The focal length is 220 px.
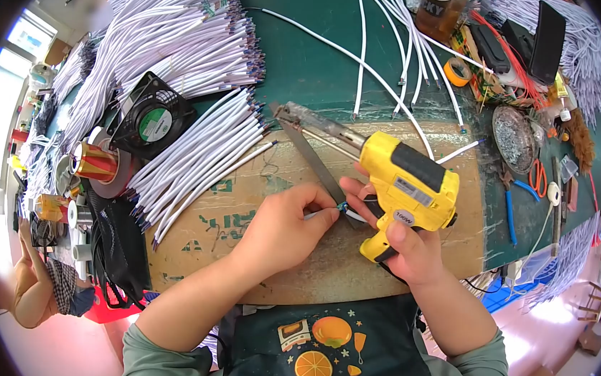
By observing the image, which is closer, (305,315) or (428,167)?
(428,167)

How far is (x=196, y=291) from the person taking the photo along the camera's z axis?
0.206 meters

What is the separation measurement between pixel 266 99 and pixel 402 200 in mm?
266

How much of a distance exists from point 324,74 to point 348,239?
0.855ft

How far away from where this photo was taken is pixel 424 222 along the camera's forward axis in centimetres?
15.9

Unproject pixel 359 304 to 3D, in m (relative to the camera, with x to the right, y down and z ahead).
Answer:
(0.081, 0.163, 0.271)

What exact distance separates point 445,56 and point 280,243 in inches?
17.78

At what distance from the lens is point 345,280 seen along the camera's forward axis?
11.46 inches

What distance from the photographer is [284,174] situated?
316 mm

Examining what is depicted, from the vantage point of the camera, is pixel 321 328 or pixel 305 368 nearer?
pixel 305 368

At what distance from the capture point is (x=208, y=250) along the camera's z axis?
31.6 centimetres

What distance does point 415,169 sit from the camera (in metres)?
0.138

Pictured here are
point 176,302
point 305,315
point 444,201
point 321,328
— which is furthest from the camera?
point 305,315

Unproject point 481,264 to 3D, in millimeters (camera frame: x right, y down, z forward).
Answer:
(310, 129, 267)

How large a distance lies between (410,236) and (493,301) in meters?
1.217

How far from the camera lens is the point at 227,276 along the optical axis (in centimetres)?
20.9

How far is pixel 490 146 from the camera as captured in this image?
286 mm

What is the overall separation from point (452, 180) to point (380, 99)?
230 millimetres

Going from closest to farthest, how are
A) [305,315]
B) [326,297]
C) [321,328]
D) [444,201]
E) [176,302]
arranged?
[444,201], [176,302], [321,328], [305,315], [326,297]

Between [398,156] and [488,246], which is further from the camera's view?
[488,246]

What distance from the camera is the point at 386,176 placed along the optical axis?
0.159 meters

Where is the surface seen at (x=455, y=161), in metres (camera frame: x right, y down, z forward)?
(0.247, -0.044, 0.288)

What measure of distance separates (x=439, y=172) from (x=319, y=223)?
0.136 meters
